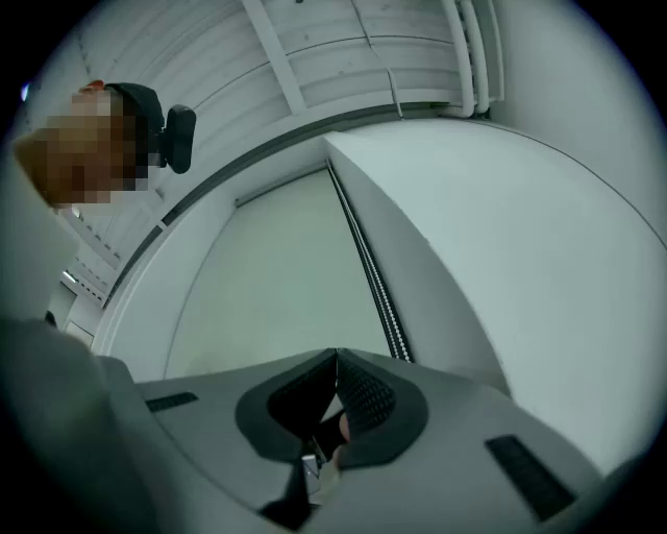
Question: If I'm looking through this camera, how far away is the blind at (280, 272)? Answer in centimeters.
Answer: That's 44.5 cm.

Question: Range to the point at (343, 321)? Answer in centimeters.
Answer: Its depth is about 31.5 cm.

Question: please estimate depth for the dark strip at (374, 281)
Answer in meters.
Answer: Maybe 0.353 m.

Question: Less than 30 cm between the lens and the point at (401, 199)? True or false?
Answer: True

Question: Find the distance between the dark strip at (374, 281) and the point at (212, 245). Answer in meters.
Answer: I get 0.834 m.

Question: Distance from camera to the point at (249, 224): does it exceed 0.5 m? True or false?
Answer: True

